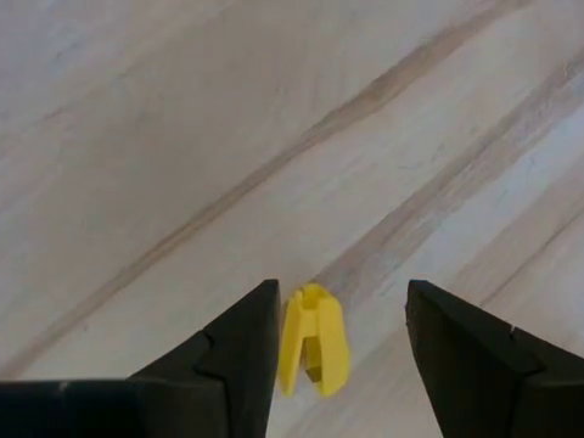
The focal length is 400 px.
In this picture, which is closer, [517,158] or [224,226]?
[224,226]

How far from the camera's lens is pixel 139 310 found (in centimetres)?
13.0

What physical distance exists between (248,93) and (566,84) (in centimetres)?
15.2

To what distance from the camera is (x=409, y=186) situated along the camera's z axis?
15.9 cm

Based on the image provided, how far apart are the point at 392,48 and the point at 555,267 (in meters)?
0.144

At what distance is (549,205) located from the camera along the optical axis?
0.622 ft

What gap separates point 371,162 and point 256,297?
8.1 cm

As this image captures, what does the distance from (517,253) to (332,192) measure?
10.6 centimetres

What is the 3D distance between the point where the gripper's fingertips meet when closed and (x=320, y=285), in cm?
4.4

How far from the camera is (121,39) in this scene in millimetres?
115

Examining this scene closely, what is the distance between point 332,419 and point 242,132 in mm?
124

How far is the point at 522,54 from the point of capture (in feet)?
0.550

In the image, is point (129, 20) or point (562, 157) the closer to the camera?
point (129, 20)

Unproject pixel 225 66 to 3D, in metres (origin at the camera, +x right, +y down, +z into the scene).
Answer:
(-0.021, -0.049, 0.126)

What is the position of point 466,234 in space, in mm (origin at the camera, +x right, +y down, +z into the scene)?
(78, 7, 174)

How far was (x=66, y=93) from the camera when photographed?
11.3cm

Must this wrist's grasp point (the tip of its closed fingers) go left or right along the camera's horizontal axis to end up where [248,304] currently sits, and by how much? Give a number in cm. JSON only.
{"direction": "left", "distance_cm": 2.3}

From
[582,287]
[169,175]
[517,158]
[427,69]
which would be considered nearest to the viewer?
[169,175]

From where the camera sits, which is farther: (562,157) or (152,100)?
(562,157)

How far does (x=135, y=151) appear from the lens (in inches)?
4.78

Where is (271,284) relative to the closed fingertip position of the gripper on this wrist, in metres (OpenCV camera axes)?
(-0.019, -0.003, -0.005)

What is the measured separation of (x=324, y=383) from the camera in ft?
0.455

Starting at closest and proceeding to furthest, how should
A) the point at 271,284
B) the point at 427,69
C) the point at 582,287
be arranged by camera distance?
the point at 271,284 → the point at 427,69 → the point at 582,287

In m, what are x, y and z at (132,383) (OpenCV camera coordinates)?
(-0.014, 0.015, 0.036)

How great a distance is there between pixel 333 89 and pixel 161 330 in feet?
0.337

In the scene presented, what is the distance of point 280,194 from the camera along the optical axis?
0.140 metres

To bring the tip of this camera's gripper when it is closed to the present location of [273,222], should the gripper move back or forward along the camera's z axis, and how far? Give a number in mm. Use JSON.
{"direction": "forward", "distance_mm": 32}
